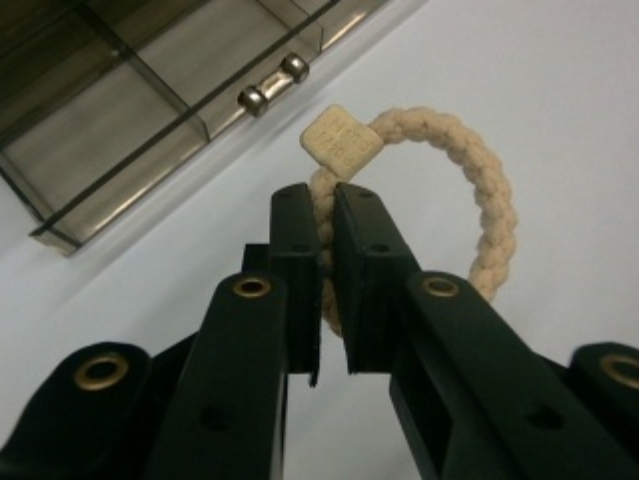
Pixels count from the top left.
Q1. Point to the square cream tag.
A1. (342, 143)

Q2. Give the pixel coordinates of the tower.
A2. Not in view

